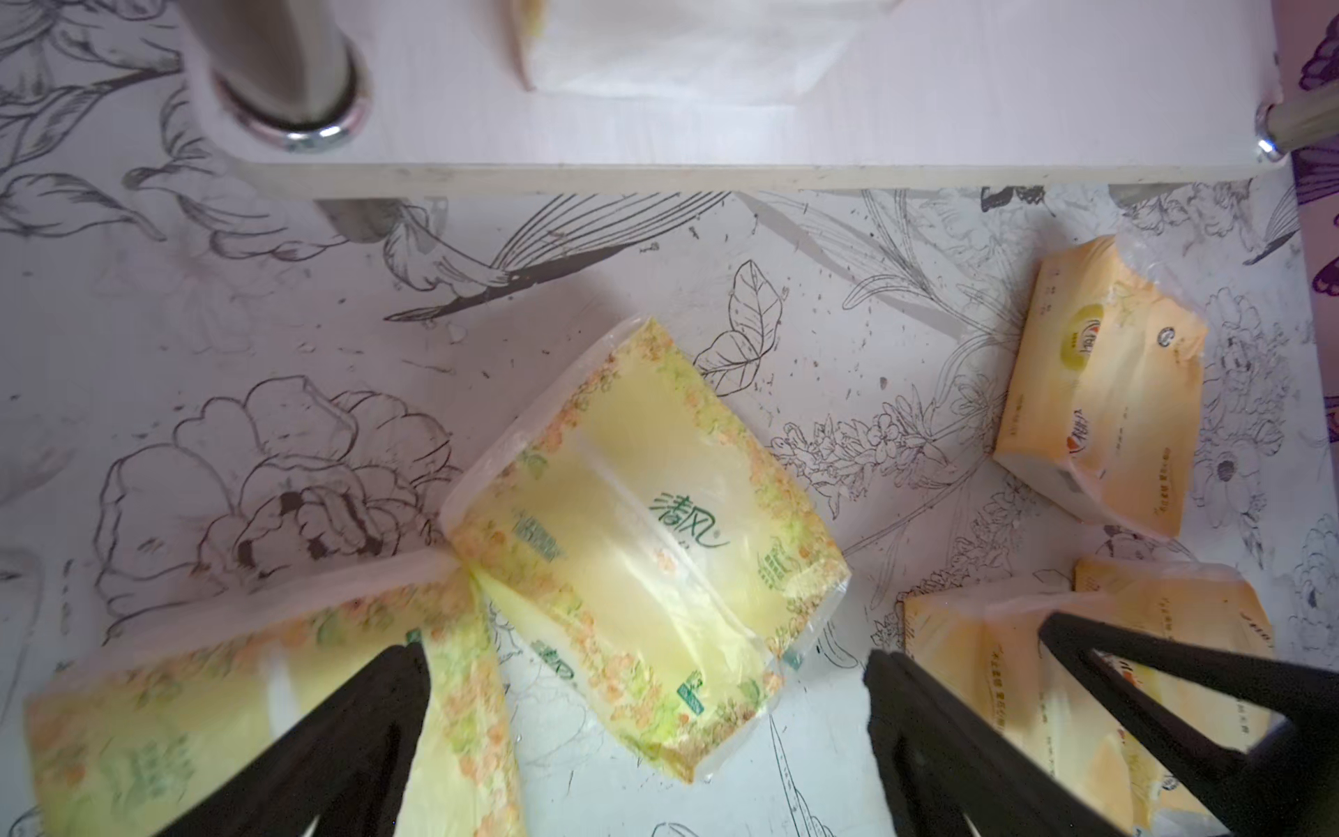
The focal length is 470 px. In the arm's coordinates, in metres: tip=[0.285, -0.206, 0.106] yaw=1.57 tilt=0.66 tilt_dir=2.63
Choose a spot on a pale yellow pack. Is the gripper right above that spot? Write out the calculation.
Pale yellow pack: pixel (637, 537)
Going straight down, the gripper lands at: (583, 595)
Gap right in the image ~ 0.019 m
Gap up in the image ~ 0.015 m
Image right, in the arm's axes = (cos(yaw), sin(yaw)) = (cos(1.57), sin(1.57)) = (0.001, 1.000)
Image up, in the arm's axes = (-sin(yaw), cos(yaw)) = (-1.000, 0.001)
Move = gap right * image right + gap up * image up = 0.019 * (0.001, 1.000) + 0.015 * (-1.000, 0.001) = (-0.015, 0.019) m
Target = tip + move = (0.285, -0.206) + (-0.015, 0.019) = (0.270, -0.187) m
Length of the move = sqrt((-0.015)**2 + 0.019**2) = 0.024 m
Lined up (within 0.02 m)? 0.024 >= 0.02, so no
